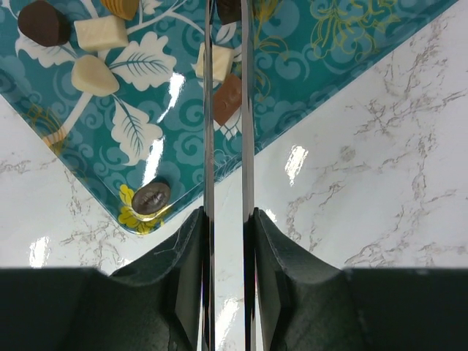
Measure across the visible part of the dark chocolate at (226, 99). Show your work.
Physical size ≈ 2.0 cm
Opposite edges: (216, 92), (237, 108)
Size in pixels = √((237 - 216)² + (108 - 92)²) = 26 px
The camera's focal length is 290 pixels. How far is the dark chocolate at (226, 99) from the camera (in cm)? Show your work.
Depth = focal length × physical size / size in pixels = 290 × 2.0 / 26 = 22.3 cm
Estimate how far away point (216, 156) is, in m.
0.245
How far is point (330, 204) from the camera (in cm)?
24.9
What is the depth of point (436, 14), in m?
0.192
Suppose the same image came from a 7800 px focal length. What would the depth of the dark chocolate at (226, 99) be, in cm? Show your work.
Depth = focal length × physical size / size in pixels = 7800 × 2.0 / 26 = 600.0 cm
